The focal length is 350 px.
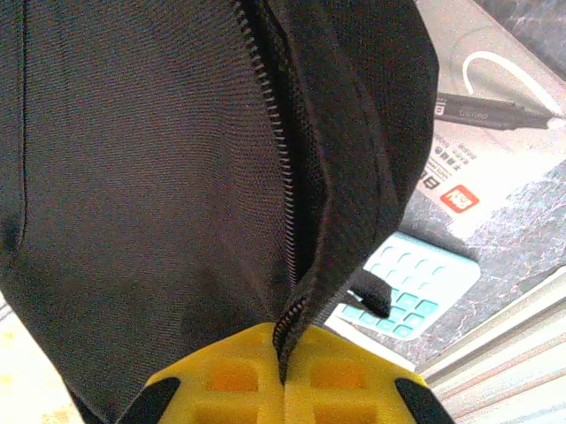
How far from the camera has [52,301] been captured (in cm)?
22.5

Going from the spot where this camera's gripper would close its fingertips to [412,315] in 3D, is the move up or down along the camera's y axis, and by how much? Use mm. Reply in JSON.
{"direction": "down", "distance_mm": 59}

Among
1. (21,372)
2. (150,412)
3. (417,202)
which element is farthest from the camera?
(21,372)

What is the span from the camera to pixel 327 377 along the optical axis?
0.236ft

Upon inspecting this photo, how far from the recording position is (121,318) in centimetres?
20.1

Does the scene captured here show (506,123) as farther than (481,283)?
No

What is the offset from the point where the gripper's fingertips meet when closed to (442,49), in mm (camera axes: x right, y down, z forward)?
(72, -110, 66)

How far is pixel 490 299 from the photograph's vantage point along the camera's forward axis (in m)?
0.278

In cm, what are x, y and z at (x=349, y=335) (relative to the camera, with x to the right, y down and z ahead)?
(6.9, 13.7, 37.5)

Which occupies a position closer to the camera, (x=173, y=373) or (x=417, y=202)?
(x=173, y=373)

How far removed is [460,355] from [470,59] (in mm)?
283

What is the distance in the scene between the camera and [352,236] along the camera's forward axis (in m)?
0.069

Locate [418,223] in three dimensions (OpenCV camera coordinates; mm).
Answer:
(101, 11, 263)

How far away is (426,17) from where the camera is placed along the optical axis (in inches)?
6.09

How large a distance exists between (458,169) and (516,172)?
0.027 metres

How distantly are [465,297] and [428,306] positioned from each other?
0.102ft

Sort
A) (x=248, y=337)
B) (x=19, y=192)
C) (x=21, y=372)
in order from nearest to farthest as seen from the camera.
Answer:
(x=248, y=337), (x=19, y=192), (x=21, y=372)

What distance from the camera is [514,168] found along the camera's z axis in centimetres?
17.5

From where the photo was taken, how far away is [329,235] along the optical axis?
0.210 feet

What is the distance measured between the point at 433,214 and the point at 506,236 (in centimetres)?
5.0

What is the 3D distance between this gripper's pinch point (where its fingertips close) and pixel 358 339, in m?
0.310

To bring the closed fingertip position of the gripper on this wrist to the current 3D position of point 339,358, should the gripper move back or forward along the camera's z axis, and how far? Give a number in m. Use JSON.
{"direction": "back", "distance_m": 0.022}

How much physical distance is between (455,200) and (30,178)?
25.1cm

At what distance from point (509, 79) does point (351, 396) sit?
0.528 ft

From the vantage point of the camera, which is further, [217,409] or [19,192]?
[19,192]

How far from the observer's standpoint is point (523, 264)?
24.8cm

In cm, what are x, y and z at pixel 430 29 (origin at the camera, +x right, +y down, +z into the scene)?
(6.6, -8.2, 15.7)
